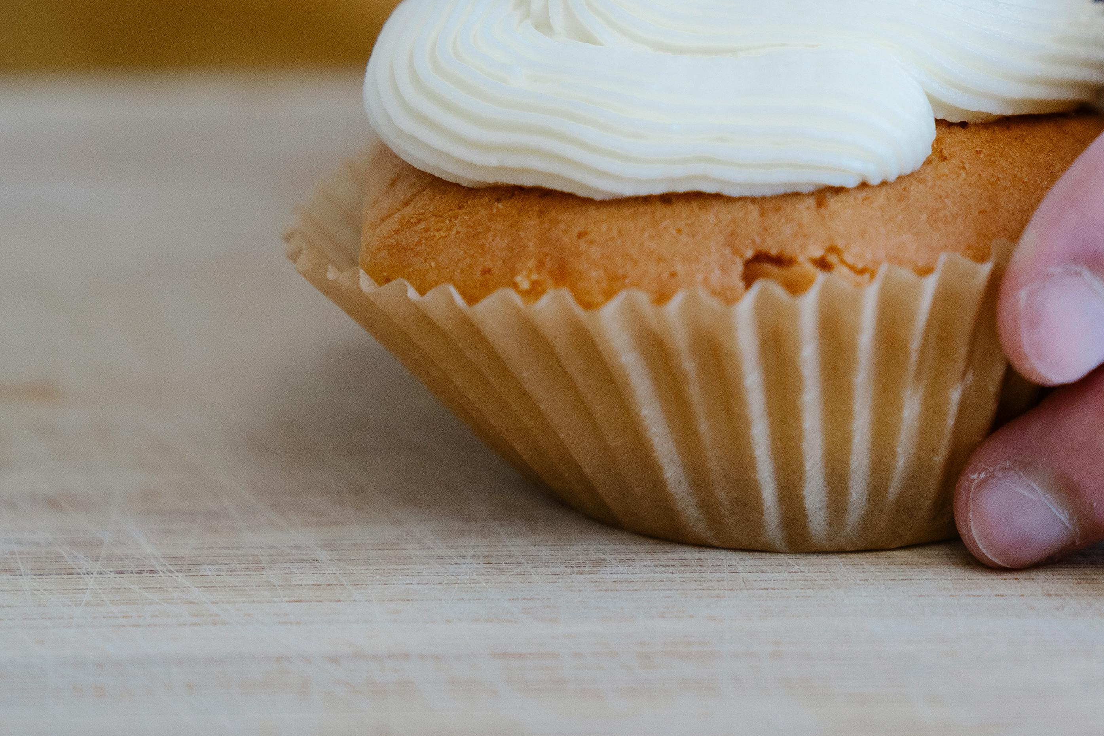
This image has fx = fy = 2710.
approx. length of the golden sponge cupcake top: 6 cm
